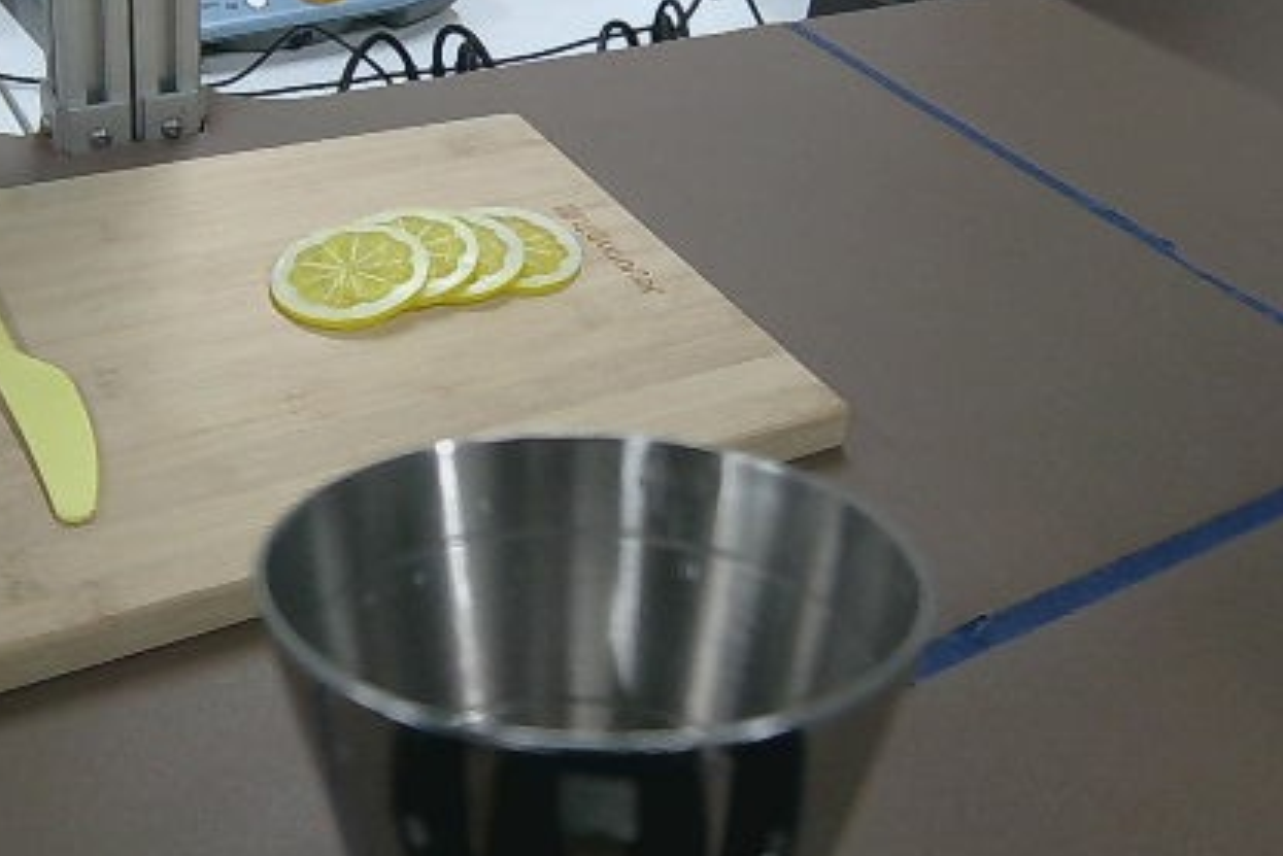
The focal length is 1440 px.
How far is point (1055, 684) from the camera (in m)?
0.417
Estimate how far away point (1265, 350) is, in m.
0.582
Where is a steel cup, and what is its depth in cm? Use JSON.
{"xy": [601, 672], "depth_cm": 16.4}
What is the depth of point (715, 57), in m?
0.789
